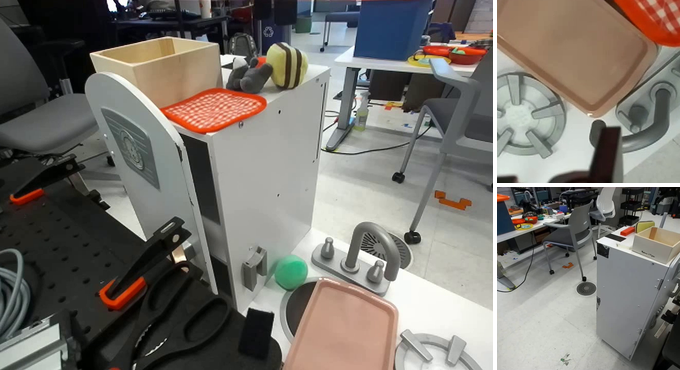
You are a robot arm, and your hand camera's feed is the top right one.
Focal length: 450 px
(1) Would the point at column 597, row 0 be farther from the viewpoint than the point at column 657, row 169?
Solution: No.
(2) distance from camera to the point at column 620, row 23 in metres?
Solution: That's 0.614 m.
(3) Along the viewing direction, how far away is the point at column 532, row 126 in metres?
Solution: Roughly 0.686 m.
(4) What distance is the point at column 562, row 68 from the camera at in metres?
Solution: Close to 0.653 m.
(5) What's the distance from my viewpoint to the point at column 593, row 27 in metres?
Solution: Maybe 0.624 m.
